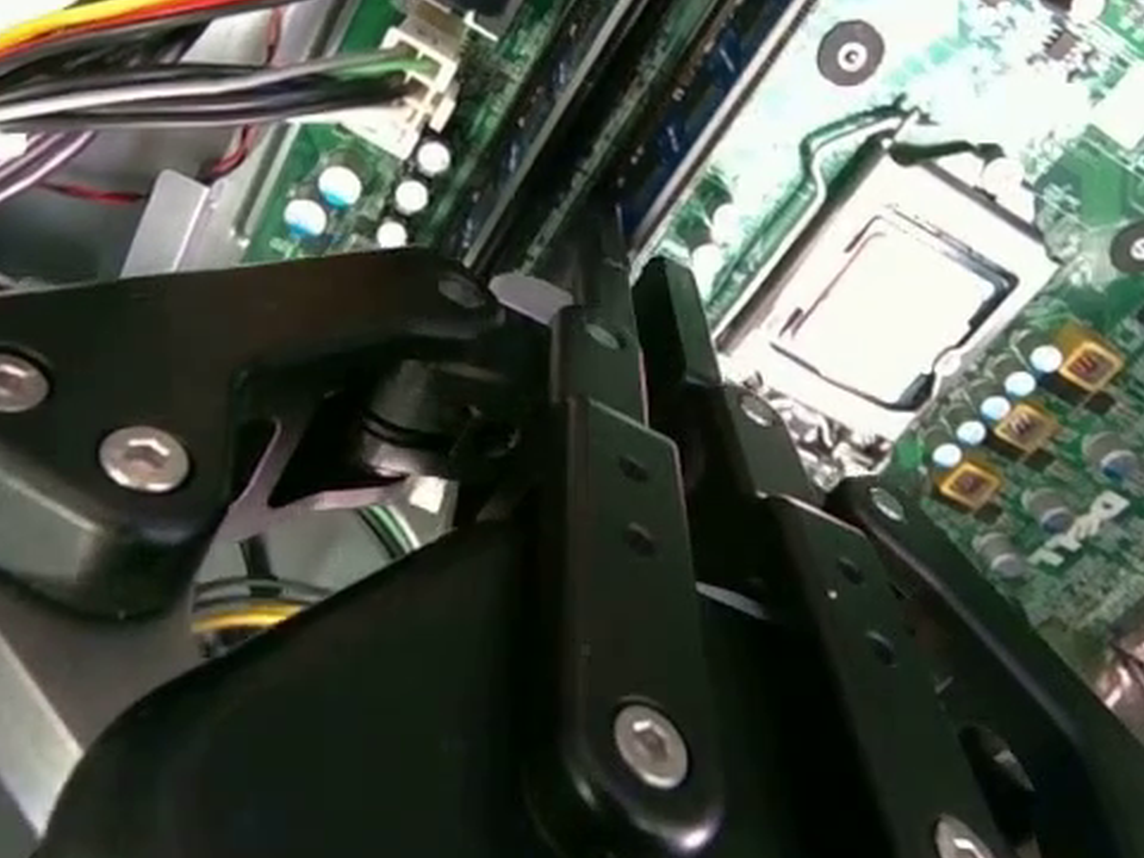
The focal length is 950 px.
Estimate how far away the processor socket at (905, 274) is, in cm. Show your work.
Actual span ≈ 5.4 cm
Edge pixels: (787, 393), (984, 196)
Span in the image = √((984 - 787)² + (393 - 196)²) = 279 px
Depth = focal length · actual span / span in the image = 950 · 5.4 / 279 = 18.4 cm
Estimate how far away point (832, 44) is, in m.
0.166
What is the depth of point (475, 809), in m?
0.063
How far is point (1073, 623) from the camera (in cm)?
24.4
